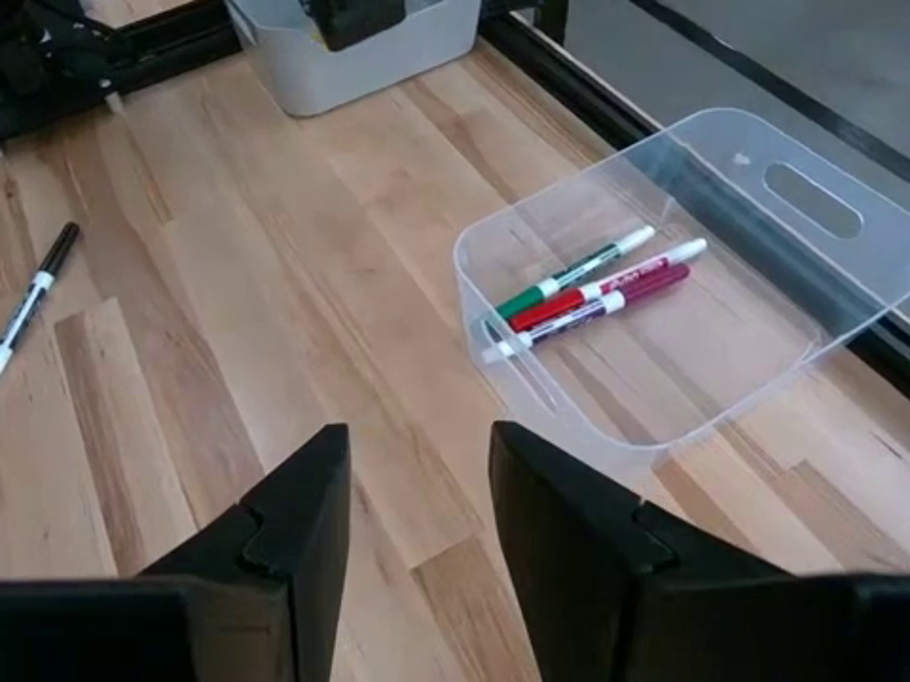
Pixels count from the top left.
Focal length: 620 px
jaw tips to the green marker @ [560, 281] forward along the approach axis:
26.2 centimeters
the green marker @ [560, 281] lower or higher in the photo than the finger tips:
higher
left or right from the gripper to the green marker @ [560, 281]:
right
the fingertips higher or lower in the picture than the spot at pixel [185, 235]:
lower
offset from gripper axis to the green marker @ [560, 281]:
10.3 centimeters right, 4.0 centimeters down
